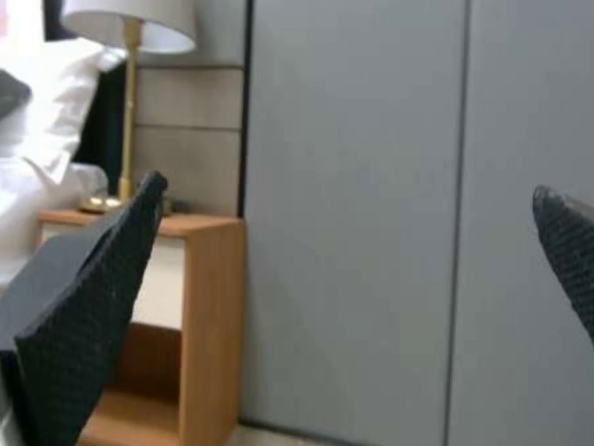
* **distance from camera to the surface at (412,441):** 1.063 metres
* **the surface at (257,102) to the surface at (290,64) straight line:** 0.115 metres
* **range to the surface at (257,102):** 1.143 metres
